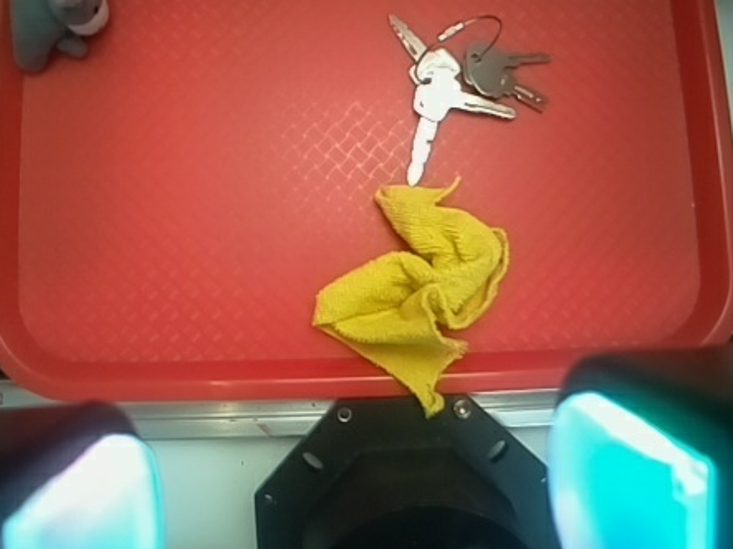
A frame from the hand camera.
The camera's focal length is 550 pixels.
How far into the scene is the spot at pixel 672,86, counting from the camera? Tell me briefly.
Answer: Close to 297 mm.
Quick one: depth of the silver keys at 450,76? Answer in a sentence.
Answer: It's about 291 mm away.
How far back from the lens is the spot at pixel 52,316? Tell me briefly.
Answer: Roughly 286 mm from the viewpoint.
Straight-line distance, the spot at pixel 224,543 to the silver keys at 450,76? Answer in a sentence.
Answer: That's roughly 282 mm.
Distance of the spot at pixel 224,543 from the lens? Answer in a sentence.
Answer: Its depth is about 297 mm.
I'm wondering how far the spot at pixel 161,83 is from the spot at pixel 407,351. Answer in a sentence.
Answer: I get 196 mm.
